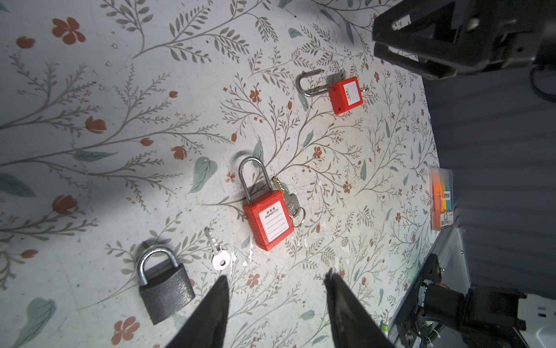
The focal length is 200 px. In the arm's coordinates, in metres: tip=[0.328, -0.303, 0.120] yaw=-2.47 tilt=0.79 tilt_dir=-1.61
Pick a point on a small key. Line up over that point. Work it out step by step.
Small key: at (219, 254)
Going straight down, the gripper lands at: (213, 244)
Error right in the image ≈ 0.006 m
Error up in the image ≈ -0.010 m
Image right, in the arm's axes = (cos(yaw), sin(yaw)) = (cos(-2.47), sin(-2.47)) = (-0.783, -0.622)
Image up, in the arm's axes = (-sin(yaw), cos(yaw)) = (0.622, -0.783)
Move = error right × image right + error up × image up = 0.006 × (-0.783, -0.622) + (-0.010) × (0.622, -0.783) = (-0.011, 0.004) m
New position = tip + move = (0.328, -0.303) + (-0.011, 0.004) = (0.317, -0.299) m
Length of the move = √((-0.011)² + 0.004²) = 0.012 m
Already lined up (within 0.02 m)? 0.012 < 0.02, so yes
